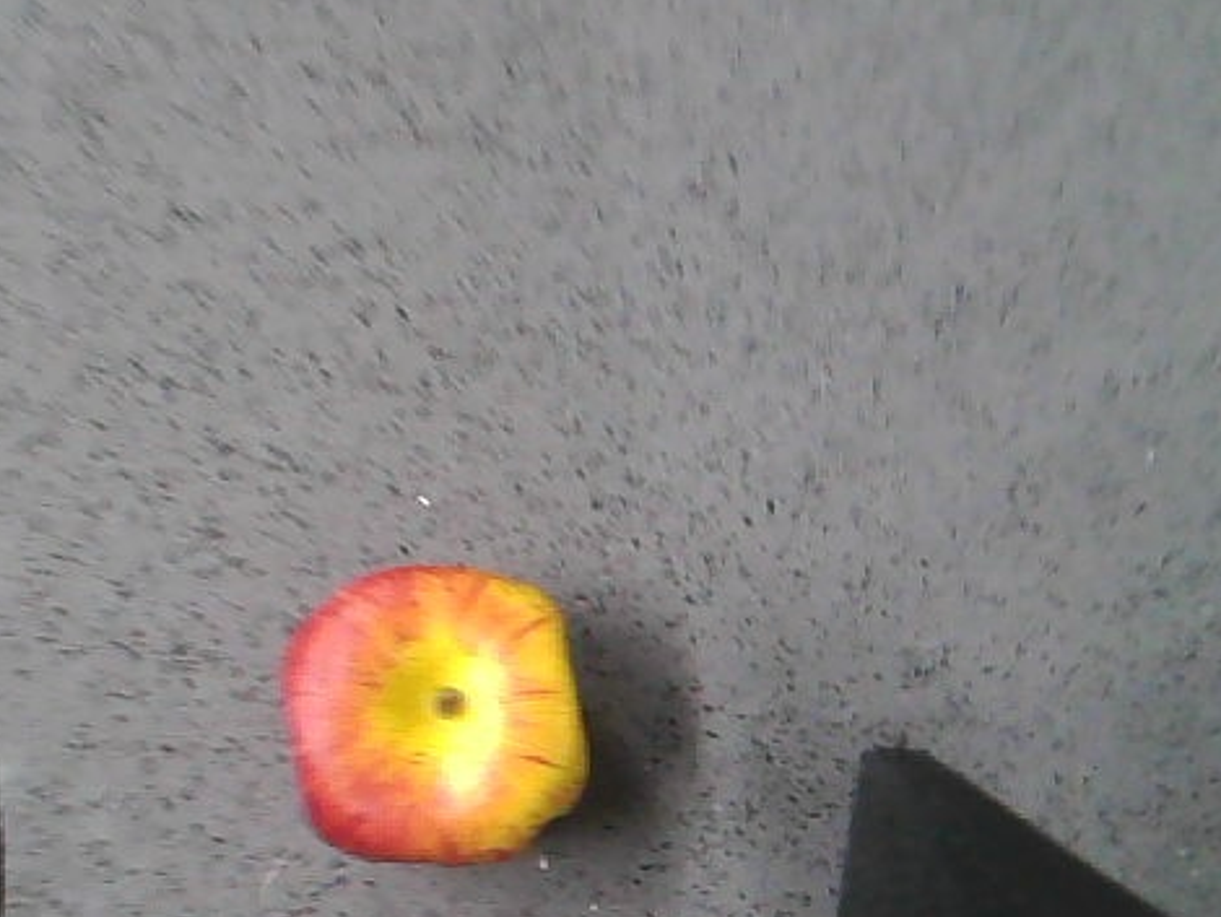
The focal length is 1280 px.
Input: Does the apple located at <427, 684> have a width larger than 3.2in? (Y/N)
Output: N
